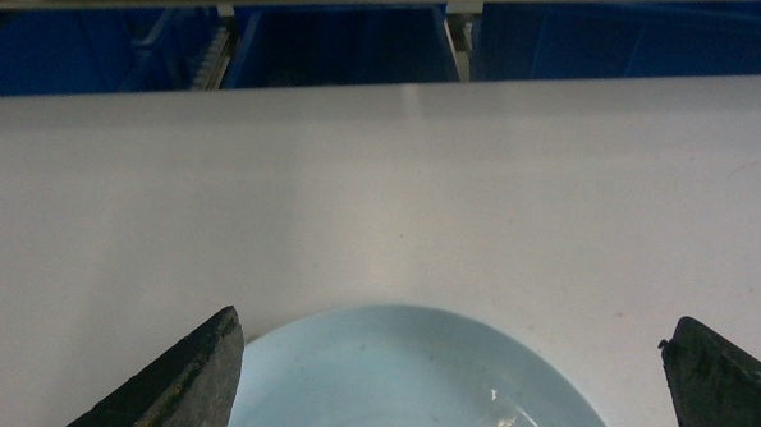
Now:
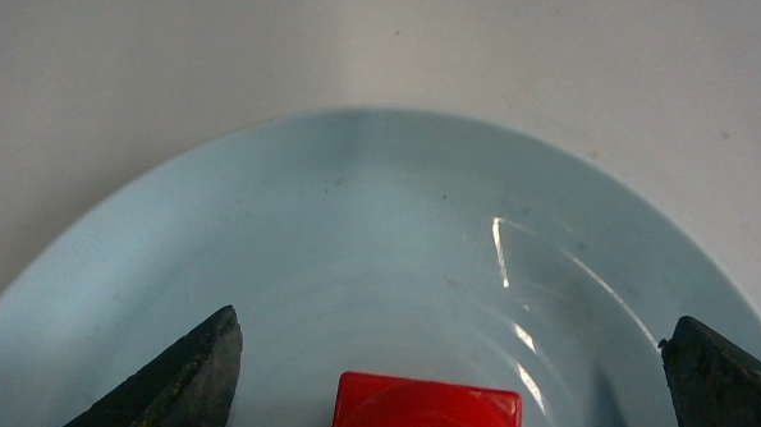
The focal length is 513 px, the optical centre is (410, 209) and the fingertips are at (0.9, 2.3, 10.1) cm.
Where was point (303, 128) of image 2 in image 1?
[342, 314]
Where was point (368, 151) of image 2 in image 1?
[383, 328]
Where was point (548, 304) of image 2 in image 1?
out of view
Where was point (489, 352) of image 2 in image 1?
out of view
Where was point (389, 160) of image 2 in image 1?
[396, 333]
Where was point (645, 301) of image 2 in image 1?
out of view
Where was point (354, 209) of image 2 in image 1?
[373, 365]
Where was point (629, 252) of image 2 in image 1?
[549, 401]
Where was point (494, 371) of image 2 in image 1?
out of view
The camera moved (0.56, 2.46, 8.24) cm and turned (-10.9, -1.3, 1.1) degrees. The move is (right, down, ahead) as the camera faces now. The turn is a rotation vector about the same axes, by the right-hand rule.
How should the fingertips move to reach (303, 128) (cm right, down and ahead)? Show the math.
In image 1: (342, 314)
Lens distortion: small
With the camera's turn undone = (342, 314) rotated by (10.9, 1.3, -1.1) degrees = (356, 216)
Parallax in y = 216 − 128 = 88 px
Pixels from centre = 216 − 209 = 7 px
Depth = (focal length × move down − pixels from centre × move ahead) ÷ parallax = (513 × 2.46 − 7 × 8.24) ÷ 88 = (1261.98 − 57.68) ÷ 88 = 1204.3 ÷ 88 = 13.7 cm
Right of the camera = (x − centre x) × depth ÷ focal length = (303 − 410) × 13.7 ÷ 513 = -2.9 cm
Down from the camera = (y − centre y) × depth ÷ focal length = (128 − 209) × 13.7 ÷ 513 = -2.2 cm
From the fingertips = (right, down, depth) − fingertips = (-2.9, -2.2, 13.7) − (0.9, 2.3, 10.1) = (-3.8, -4.5, 3.6) cm
Between the fingers? no
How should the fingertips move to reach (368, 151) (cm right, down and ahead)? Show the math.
In image 1: (383, 328)
Lens distortion: small
With the camera's turn undone = (383, 328) rotated by (10.9, 1.3, -1.1) degrees = (397, 229)
Parallax in y = 229 − 151 = 78 px
Pixels from centre = 229 − 209 = 20 px
Depth = (focal length × move down − pixels from centre × move ahead) ÷ parallax = (513 × 2.46 − 20 × 8.24) ÷ 78 = (1261.98 − 164.8) ÷ 78 = 1097.18 ÷ 78 = 14.1 cm
Right of the camera = (x − centre x) × depth ÷ focal length = (368 − 410) × 14.1 ÷ 513 = -1.2 cm
Down from the camera = (y − centre y) × depth ÷ focal length = (151 − 209) × 14.1 ÷ 513 = -1.6 cm
From the fingertips = (right, down, depth) − fingertips = (-1.2, -1.6, 14.1) − (0.9, 2.3, 10.1) = (-2.1, -3.9, 4.0) cm
Between the fingers? no
